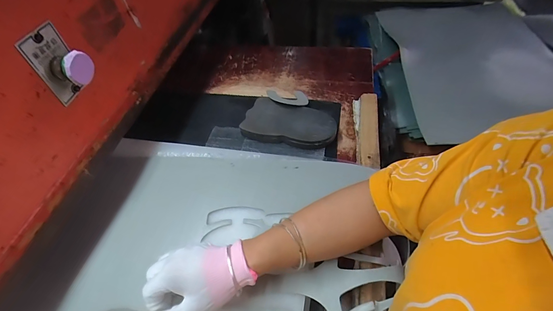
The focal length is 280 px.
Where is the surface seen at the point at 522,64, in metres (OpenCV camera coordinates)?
(1.051, -0.389, 1.218)

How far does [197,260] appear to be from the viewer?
31.9cm

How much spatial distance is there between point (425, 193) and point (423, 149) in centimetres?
72.5

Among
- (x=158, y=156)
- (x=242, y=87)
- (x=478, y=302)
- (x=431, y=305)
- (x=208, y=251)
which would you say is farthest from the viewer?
(x=242, y=87)

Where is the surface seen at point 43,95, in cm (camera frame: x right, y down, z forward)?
(-29.1, -7.5, 35.5)

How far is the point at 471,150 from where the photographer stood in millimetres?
265

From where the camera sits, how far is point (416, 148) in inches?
37.03

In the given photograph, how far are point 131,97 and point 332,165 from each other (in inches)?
14.56

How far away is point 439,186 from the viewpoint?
0.280 m

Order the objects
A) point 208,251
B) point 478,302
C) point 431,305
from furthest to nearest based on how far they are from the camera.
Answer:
point 208,251, point 431,305, point 478,302

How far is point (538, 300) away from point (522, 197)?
0.071 metres

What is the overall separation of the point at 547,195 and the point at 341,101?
48.9cm

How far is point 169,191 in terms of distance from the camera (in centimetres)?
46.9

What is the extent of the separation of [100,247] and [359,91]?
1.950 ft

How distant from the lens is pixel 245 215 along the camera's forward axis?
425mm

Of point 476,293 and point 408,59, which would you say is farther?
point 408,59

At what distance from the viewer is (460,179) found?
0.266 metres

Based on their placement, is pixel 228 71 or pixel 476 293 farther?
pixel 228 71

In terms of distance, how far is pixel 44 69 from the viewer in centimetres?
35.2

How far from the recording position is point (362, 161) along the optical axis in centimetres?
51.9

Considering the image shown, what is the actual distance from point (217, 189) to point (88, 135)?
21.1 cm

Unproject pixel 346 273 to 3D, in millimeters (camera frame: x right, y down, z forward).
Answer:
(87, 147, 355)

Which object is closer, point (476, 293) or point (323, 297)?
point (476, 293)
